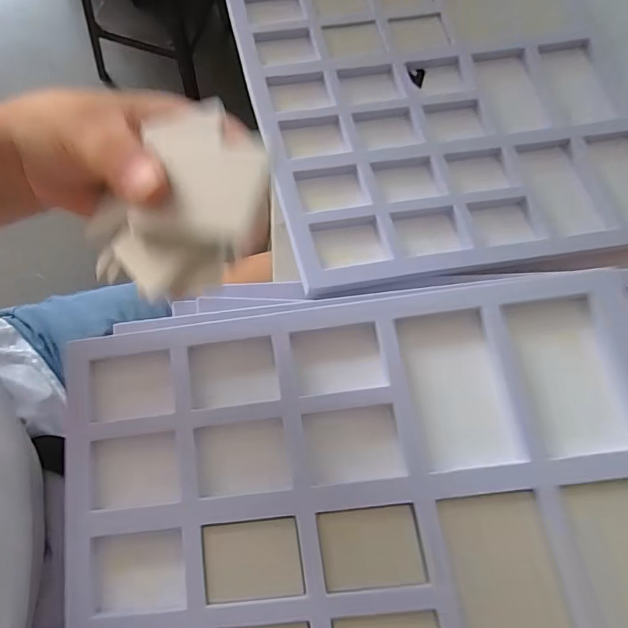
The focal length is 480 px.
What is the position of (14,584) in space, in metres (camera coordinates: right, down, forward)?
(-0.171, 0.153, 0.257)

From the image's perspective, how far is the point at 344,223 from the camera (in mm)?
375

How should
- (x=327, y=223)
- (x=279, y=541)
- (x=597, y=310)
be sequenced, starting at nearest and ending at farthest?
(x=279, y=541) < (x=597, y=310) < (x=327, y=223)

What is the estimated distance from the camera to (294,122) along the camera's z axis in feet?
1.320

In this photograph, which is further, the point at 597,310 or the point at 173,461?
the point at 597,310

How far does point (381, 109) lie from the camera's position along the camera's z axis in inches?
16.76

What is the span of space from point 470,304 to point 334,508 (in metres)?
0.147

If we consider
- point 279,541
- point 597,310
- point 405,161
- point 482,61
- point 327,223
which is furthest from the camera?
point 482,61

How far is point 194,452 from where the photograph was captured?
28.2 cm

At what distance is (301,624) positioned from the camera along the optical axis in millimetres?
260

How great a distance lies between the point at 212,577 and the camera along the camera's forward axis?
266mm

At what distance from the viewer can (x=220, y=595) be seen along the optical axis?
0.264 m

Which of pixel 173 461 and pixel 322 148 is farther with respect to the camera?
pixel 322 148

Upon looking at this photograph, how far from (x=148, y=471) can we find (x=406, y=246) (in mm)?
242

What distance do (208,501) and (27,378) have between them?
18.3 cm

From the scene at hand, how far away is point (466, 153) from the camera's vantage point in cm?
42.7

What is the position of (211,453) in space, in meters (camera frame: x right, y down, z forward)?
(-0.063, 0.082, 0.283)

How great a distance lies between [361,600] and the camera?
0.267 meters

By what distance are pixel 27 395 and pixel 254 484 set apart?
18.5cm

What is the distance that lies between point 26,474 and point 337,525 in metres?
0.193

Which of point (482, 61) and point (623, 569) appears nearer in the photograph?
point (623, 569)

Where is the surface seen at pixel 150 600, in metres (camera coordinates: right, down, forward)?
(-0.091, 0.156, 0.259)

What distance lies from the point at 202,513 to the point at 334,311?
0.467 ft
